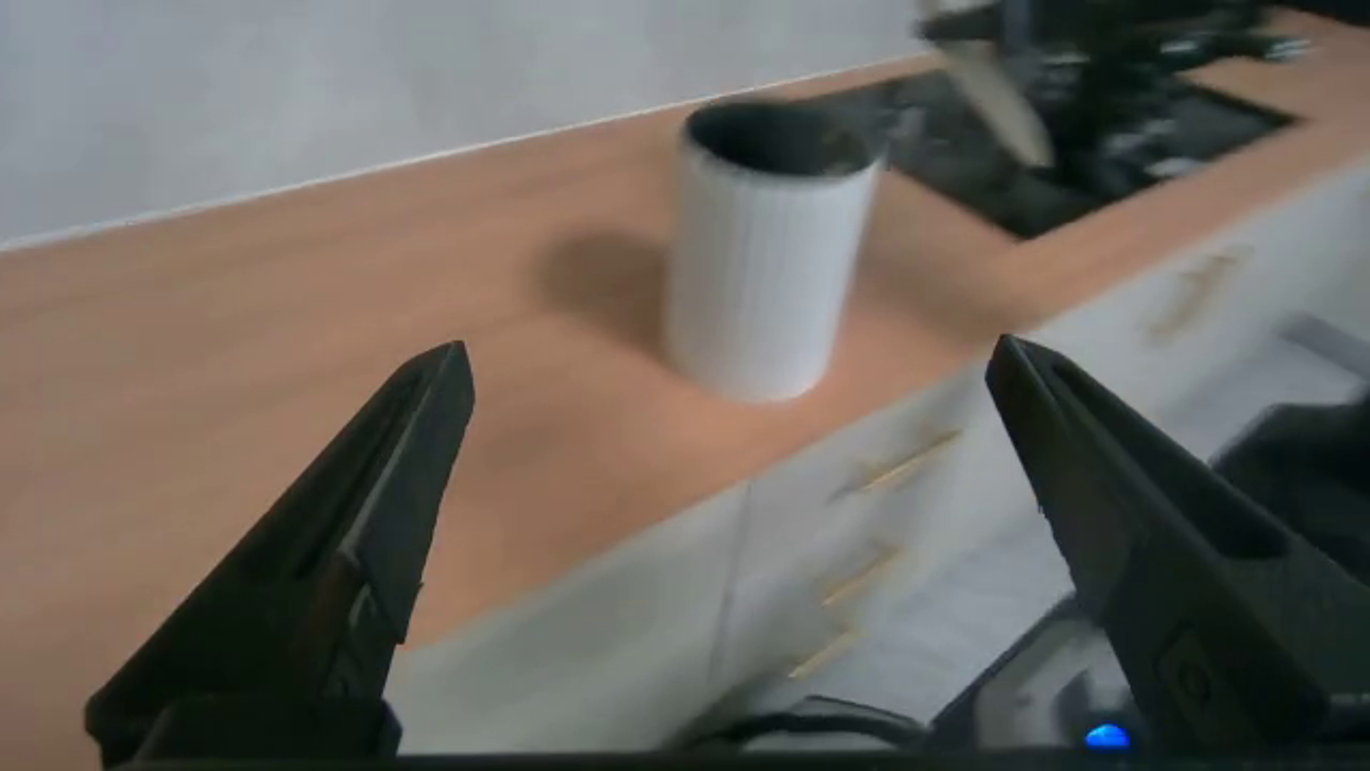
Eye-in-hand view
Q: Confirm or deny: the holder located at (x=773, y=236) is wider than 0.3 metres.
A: no
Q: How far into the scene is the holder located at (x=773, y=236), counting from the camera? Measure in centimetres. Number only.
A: 46
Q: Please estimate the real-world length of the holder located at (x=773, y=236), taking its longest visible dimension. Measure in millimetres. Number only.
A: 228
